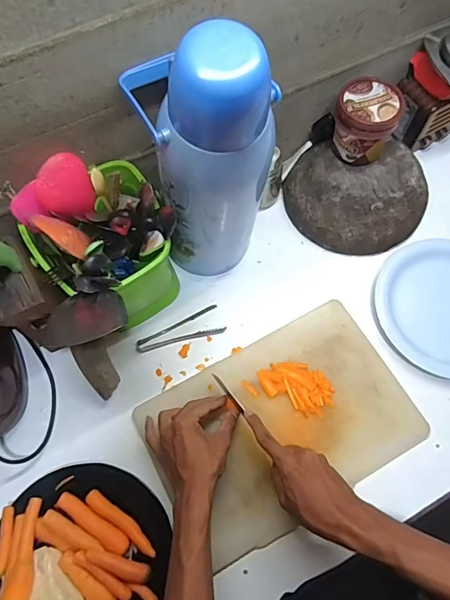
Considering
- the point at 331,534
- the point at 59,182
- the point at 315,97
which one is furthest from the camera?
the point at 315,97

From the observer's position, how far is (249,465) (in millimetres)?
575

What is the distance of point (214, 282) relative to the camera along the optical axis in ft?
2.23

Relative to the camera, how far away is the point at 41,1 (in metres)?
0.38

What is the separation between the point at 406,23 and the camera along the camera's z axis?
2.055ft

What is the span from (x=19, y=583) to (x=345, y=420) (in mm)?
440

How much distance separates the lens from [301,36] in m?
0.55

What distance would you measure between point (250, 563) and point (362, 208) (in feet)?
1.71

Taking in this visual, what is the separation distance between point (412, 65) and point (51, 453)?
31.89 inches

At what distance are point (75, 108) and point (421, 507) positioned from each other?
63.8 cm

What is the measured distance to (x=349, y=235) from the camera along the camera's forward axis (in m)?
0.67

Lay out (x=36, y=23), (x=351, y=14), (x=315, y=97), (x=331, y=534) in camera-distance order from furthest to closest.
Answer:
1. (x=315, y=97)
2. (x=351, y=14)
3. (x=331, y=534)
4. (x=36, y=23)

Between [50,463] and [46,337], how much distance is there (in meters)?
0.18

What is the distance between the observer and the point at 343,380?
61.3 centimetres

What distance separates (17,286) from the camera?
48.2 cm

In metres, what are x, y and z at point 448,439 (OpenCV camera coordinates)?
(0.305, 0.190, 0.588)

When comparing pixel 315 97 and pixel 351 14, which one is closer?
pixel 351 14

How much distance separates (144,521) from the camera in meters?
0.55

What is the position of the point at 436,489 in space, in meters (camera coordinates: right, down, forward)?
(0.275, 0.246, 0.562)

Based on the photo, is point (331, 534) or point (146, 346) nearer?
point (331, 534)

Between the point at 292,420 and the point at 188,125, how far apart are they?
40.0 centimetres

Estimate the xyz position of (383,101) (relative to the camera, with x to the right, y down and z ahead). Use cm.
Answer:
(22.8, -28.5, 61.8)

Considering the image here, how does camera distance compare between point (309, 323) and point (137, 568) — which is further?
point (309, 323)
